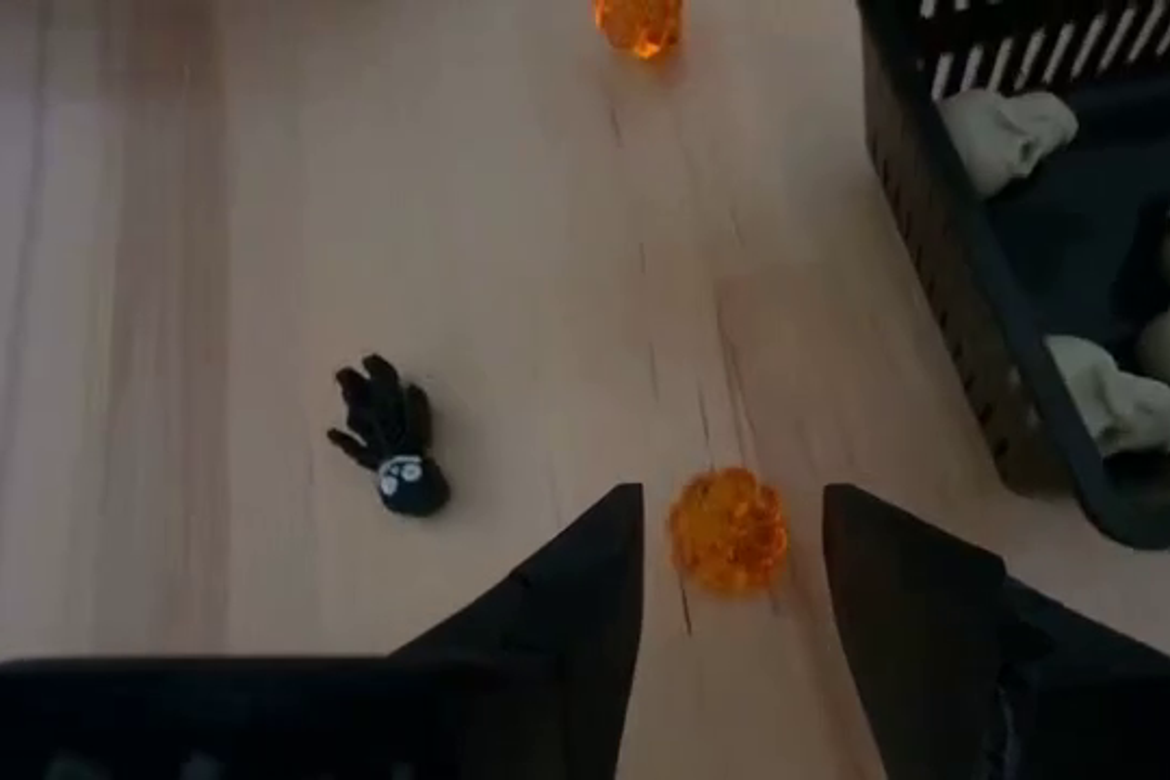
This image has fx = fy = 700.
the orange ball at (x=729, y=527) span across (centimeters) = 2.2
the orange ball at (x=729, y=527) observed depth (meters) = 0.132
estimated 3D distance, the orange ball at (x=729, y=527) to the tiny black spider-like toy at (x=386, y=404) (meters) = 0.074
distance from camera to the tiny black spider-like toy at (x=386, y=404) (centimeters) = 14.3
